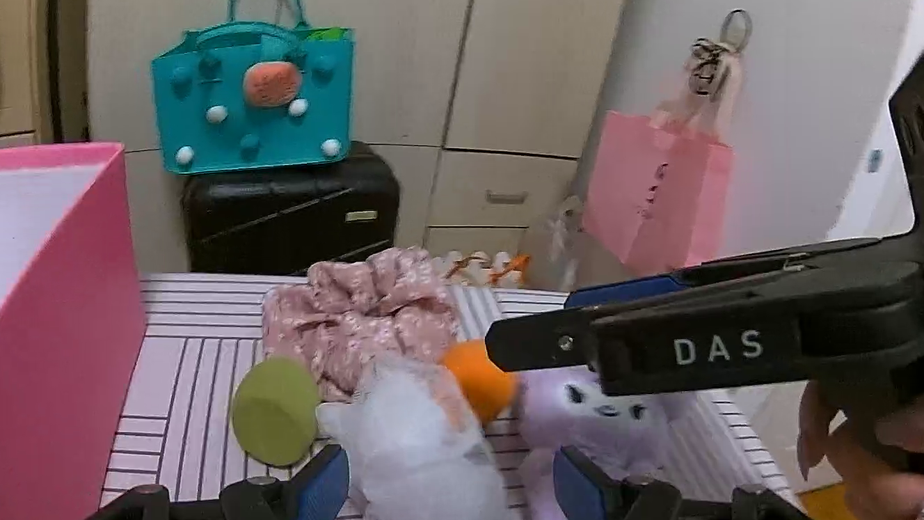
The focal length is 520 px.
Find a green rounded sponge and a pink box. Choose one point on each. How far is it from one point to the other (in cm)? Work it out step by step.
Green rounded sponge: at (275, 399), depth ≈ 20.4 cm
Pink box: at (21, 239), depth ≈ 20.5 cm
Gap across the image ≈ 17.5 cm
Depth gap = 20.5 - 20.4 = 0.1 cm
Straight-line distance = √(gap across the image² + depth gap²) = √(17.5² + 0.1²) = 17.5 cm
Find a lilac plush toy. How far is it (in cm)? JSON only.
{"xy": [562, 405], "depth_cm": 23.7}
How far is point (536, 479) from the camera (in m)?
0.215
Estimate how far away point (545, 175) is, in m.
1.138
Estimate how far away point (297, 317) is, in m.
0.255
